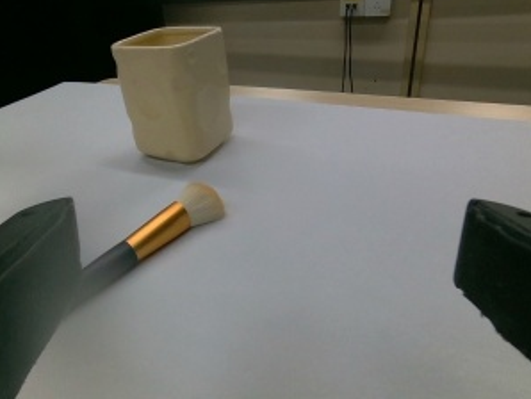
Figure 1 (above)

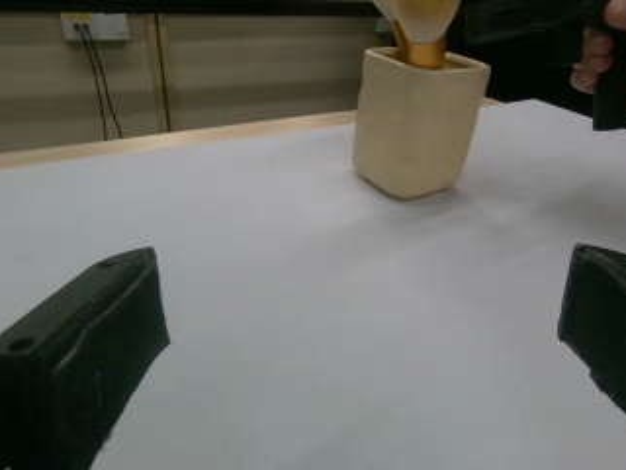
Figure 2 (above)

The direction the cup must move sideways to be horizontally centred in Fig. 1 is right.
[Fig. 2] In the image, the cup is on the right.
